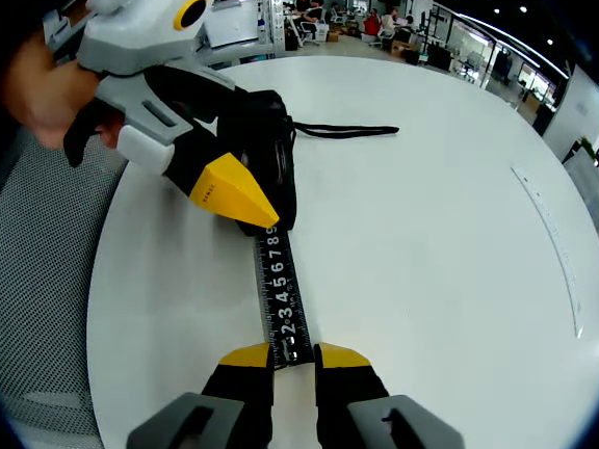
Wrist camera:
1. depth check: pixel <387, 286> beyond pixel <444, 172>?
Nope
2. depth check: pixel <259, 366> beyond pixel <357, 320>?
Nope
3. depth check: pixel <448, 88> beyond pixel <357, 354>?
Yep
4. Estimate the distance between the camera and pixel <356, 341>. (Unit: mm) Roughly is fine. Leave out the unit.
118
